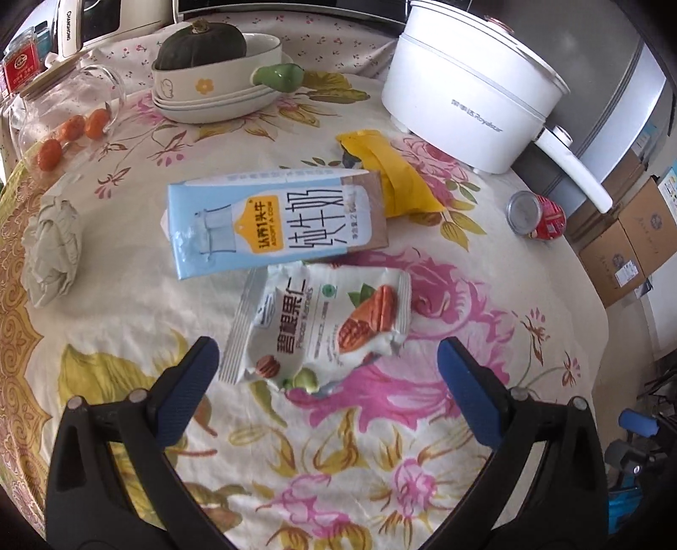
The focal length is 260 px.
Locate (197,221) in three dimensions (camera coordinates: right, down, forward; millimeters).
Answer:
(-61, -21, 111)

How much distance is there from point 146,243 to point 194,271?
0.256 ft

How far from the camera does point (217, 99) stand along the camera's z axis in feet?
0.634

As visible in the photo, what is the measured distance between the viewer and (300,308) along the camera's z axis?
0.456ft

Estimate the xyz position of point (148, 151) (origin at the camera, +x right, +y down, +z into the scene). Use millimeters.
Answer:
(-179, -116, 197)

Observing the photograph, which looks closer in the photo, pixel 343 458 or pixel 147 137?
pixel 343 458

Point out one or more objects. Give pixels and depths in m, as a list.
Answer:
- light-blue milk carton (271, 222): 0.124 m
- yellow wrapper (391, 174): 0.198 m
- flowered table (486, 271): 0.195 m
- white electric pot (469, 85): 0.185 m
- white nut snack packet (326, 326): 0.139 m
- red can (537, 216): 0.205 m

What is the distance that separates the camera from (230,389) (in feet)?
0.402

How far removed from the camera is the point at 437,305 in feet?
0.554

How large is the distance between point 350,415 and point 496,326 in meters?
0.132

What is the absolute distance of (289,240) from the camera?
12.8 centimetres

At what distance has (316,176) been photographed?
13.2cm

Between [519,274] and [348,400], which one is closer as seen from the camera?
[348,400]

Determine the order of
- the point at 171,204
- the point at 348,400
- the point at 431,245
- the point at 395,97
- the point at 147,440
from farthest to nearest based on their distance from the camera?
the point at 395,97
the point at 431,245
the point at 348,400
the point at 171,204
the point at 147,440

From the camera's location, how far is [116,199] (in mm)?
163

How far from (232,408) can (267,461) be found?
0.035 meters

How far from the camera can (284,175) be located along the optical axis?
0.126 meters

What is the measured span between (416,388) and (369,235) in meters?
0.096
